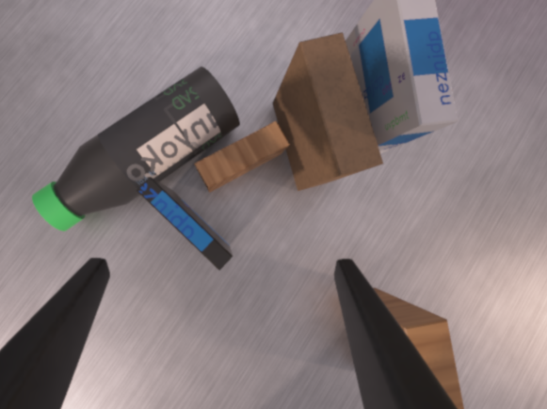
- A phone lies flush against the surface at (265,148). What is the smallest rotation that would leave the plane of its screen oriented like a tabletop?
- About 0°
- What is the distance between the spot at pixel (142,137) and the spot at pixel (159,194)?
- About 1.9 inches
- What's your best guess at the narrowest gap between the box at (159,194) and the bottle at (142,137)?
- About 0.2 inches
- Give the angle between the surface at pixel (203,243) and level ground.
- About 0°
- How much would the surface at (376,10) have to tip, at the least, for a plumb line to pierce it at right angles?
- About 90°
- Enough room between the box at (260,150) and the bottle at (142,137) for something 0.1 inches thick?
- Yes
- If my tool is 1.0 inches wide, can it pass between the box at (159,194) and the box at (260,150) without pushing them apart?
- No
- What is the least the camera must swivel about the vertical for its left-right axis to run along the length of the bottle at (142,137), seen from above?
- About 37°
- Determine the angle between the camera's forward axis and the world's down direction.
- About 9°
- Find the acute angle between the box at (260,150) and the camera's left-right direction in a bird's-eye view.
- About 29°
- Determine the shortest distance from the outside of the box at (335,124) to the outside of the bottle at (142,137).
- About 1.2 inches
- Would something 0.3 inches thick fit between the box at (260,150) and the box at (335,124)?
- No
